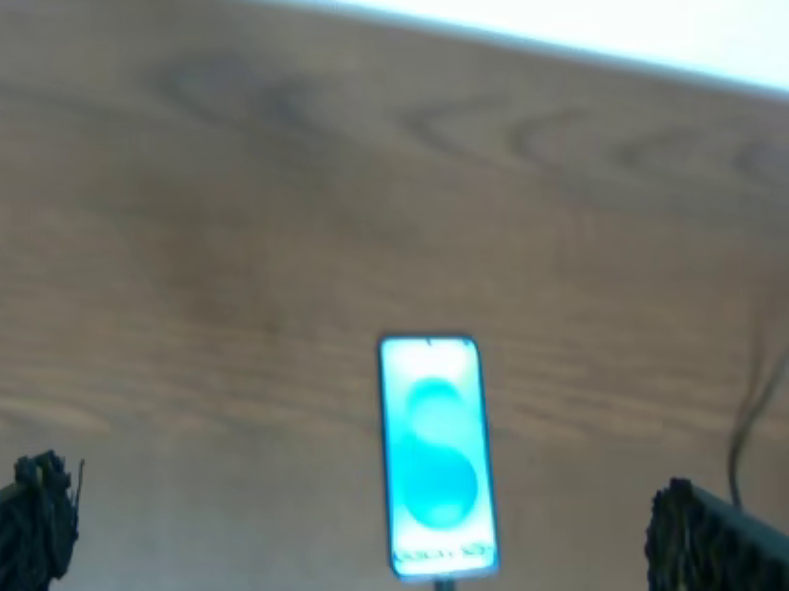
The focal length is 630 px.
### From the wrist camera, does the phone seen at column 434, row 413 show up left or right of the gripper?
right

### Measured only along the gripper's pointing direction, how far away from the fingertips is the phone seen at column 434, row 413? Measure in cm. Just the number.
28.3

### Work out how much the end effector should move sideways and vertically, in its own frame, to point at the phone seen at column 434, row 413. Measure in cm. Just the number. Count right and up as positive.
5.2, -19.0

